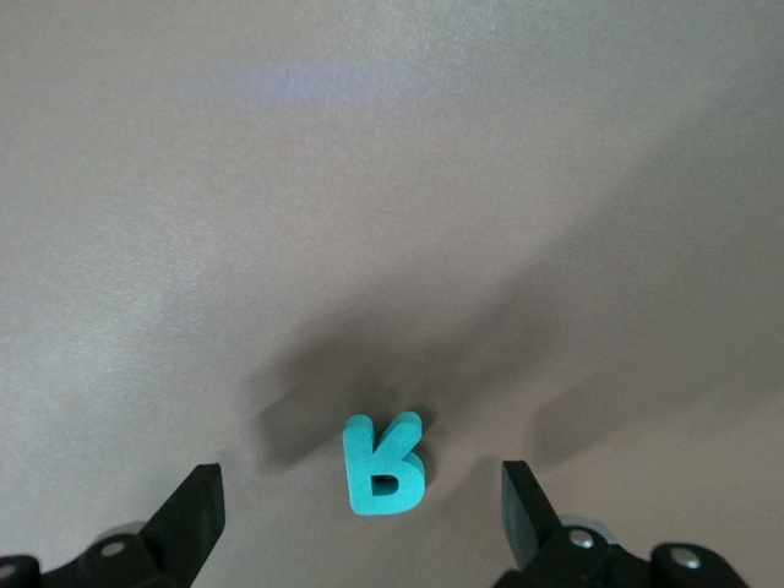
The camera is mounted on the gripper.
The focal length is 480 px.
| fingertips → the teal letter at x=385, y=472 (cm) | 1.5 |
